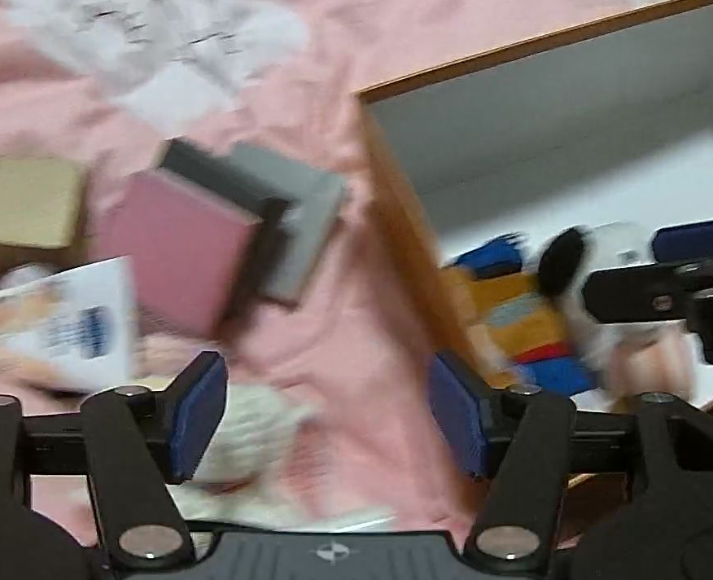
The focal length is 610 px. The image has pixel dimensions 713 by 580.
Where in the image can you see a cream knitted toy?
(255, 424)

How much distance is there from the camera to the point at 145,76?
408 millimetres

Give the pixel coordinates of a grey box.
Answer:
[295,206]

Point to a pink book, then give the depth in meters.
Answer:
[186, 246], 0.290 meters

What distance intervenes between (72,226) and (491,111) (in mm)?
251

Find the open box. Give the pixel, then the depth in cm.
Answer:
(559, 42), 31.2 cm

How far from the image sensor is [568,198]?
390mm

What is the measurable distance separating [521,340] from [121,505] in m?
0.252

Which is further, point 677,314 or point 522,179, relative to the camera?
point 522,179

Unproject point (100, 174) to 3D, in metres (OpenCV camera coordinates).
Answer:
(-0.159, -0.069, 0.348)

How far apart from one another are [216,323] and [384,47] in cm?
24.5

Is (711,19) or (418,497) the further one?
(711,19)

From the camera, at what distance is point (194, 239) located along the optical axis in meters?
0.289

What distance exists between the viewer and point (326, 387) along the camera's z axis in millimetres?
321

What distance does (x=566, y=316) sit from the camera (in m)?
0.300

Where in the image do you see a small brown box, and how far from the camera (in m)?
[30,210], 0.299 m

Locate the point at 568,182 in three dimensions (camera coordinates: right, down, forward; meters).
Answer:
(0.146, -0.071, 0.395)

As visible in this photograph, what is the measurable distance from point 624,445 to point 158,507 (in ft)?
0.243

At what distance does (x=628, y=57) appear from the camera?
34.7 cm

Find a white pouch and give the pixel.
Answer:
(59, 327)

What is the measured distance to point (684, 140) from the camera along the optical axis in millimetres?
400

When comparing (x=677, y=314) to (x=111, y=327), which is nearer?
(x=677, y=314)

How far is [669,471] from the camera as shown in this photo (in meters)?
0.074
